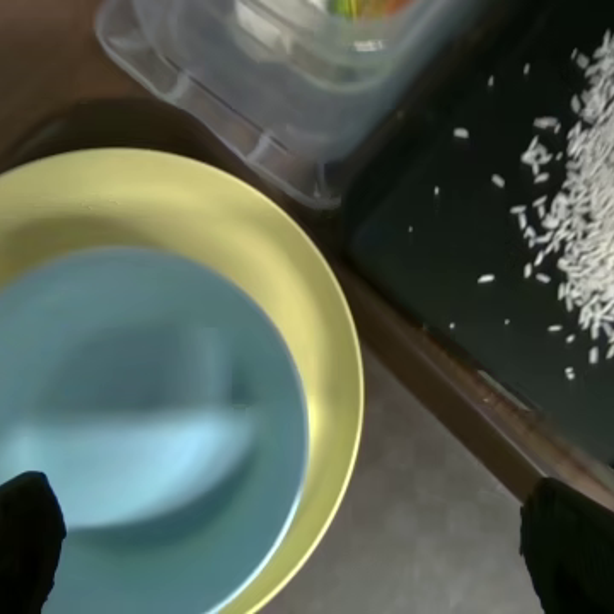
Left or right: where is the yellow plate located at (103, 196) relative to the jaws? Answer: Going by the photo, left.
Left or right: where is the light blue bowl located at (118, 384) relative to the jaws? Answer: Going by the photo, left.
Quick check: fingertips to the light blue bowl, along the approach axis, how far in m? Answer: Roughly 0.110 m ahead of the tips.
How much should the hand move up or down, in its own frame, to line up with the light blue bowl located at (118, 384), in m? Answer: Go 0.050 m down.
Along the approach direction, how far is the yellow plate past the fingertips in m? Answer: Around 0.147 m forward.
